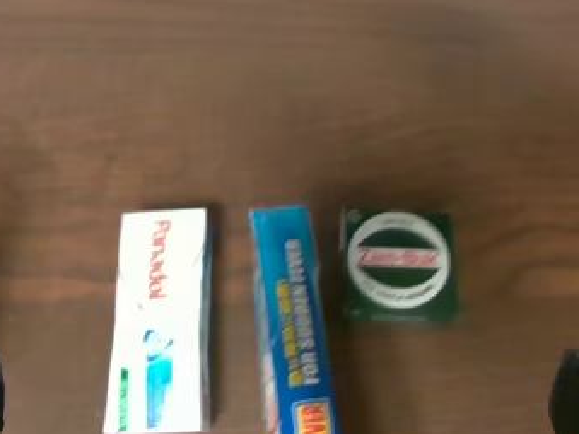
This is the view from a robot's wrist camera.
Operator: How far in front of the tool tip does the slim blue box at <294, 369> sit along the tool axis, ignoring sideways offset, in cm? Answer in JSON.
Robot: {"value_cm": 9.2}
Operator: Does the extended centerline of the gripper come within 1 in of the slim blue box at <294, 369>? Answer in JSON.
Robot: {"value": false}
